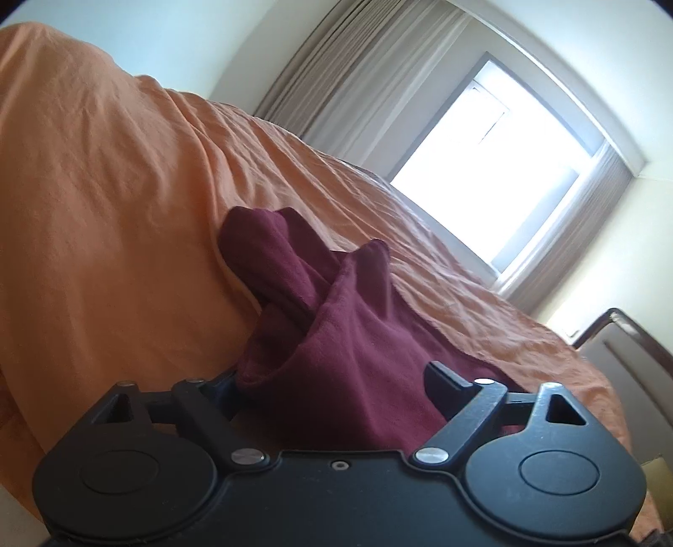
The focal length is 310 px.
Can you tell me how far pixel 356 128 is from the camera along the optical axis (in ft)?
8.198

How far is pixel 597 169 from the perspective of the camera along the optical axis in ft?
6.847

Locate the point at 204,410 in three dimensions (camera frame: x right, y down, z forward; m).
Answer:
(-0.039, 0.034, 0.080)

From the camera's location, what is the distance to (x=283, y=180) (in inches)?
17.09

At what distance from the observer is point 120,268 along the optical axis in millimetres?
136

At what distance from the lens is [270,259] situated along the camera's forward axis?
18.3 cm

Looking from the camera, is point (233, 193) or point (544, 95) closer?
point (233, 193)

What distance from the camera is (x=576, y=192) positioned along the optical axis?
7.352 feet

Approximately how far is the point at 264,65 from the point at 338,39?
2.441 feet

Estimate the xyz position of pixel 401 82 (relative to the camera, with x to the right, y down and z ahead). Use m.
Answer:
(0.535, -1.816, 2.266)

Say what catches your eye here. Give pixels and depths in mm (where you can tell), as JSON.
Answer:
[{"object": "orange bed", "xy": [105, 189], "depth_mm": 152}, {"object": "maroon garment", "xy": [345, 336]}]

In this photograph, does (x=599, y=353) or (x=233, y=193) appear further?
(x=599, y=353)

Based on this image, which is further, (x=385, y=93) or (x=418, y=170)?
(x=418, y=170)

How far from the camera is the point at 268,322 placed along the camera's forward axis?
160 mm

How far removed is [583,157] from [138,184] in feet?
12.013

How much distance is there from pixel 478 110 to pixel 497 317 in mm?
3006

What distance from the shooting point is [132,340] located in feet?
0.397

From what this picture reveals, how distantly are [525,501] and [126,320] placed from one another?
161 mm
